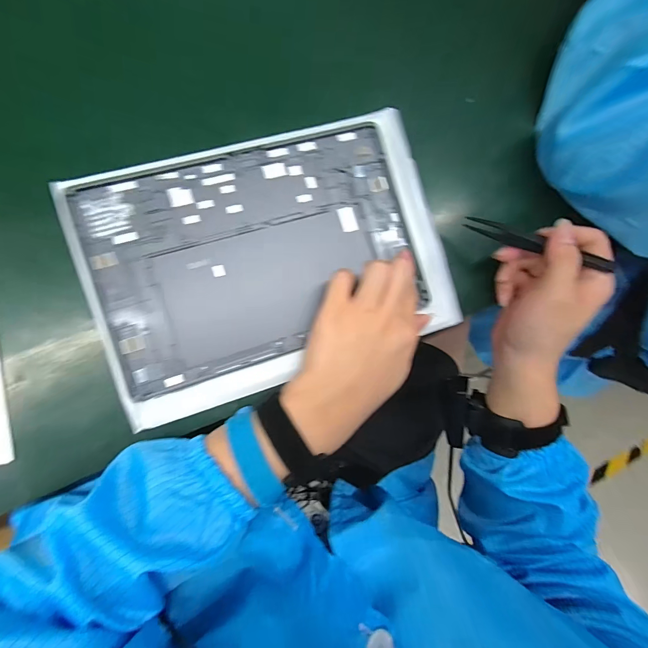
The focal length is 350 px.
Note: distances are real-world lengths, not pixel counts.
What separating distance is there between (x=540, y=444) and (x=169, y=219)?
36.1 centimetres

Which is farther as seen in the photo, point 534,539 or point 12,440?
point 534,539

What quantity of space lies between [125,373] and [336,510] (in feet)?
0.62

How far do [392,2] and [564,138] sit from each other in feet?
0.69

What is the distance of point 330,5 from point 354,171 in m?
0.19

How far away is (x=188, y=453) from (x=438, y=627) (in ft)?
0.58

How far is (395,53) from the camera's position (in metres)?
0.36

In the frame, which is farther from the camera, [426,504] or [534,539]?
[426,504]

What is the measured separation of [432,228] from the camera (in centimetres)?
30.9

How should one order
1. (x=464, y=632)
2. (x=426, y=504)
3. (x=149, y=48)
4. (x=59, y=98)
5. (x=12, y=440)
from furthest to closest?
1. (x=426, y=504)
2. (x=149, y=48)
3. (x=59, y=98)
4. (x=12, y=440)
5. (x=464, y=632)

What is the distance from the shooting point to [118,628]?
203mm

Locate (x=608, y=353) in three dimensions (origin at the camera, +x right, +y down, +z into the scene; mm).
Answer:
(431, 45, 530)

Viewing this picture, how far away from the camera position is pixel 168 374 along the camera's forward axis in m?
0.27

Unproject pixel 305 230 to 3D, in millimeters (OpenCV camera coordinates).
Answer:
(-15, -79, 294)

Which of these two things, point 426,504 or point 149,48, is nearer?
point 149,48

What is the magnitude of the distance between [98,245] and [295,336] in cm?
16.4

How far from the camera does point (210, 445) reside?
0.789 ft

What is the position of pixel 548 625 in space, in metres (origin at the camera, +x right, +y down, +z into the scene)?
(0.129, 0.173, 0.201)

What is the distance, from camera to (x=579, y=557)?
297mm

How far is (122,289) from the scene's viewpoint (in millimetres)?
267

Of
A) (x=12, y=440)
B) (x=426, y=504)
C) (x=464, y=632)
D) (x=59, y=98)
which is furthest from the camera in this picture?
(x=426, y=504)

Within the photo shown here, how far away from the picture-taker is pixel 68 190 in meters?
0.26

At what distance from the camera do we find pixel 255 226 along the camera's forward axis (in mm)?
286
